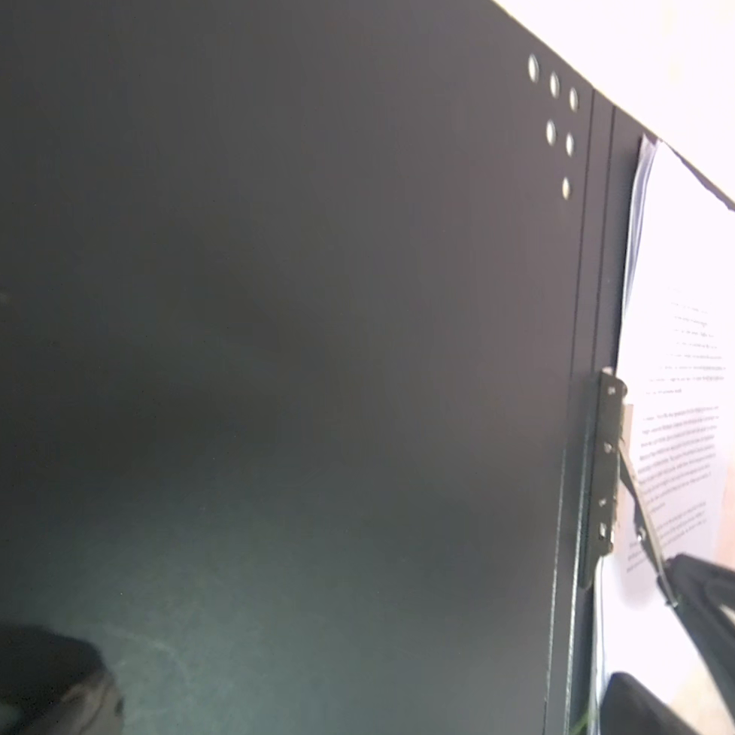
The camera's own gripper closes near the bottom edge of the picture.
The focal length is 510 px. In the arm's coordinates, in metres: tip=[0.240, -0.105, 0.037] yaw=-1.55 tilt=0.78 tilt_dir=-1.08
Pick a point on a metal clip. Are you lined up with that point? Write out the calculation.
Metal clip: at (608, 462)
Going straight down, the gripper lands at: (259, 631)
Error right in the picture ≈ 0.184 m
Error up in the picture ≈ 0.009 m
Picture right, in the arm's axes = (cos(yaw), sin(yaw)) = (cos(-1.55), sin(-1.55)) = (0.021, -1.000)
Picture up, in the arm's axes = (-sin(yaw), cos(yaw)) = (1.000, 0.021)
Move = error right * picture right + error up * picture up = 0.184 * (0.021, -1.000) + 0.009 * (1.000, 0.021) = (0.013, -0.184) m
New position = tip + move = (0.240, -0.105) + (0.013, -0.184) = (0.253, -0.289) m
Length of the move = sqrt(0.013^2 + (-0.184)^2) = 0.184 m
Lined up (within 0.02 m)? 0.184 >= 0.02, so no
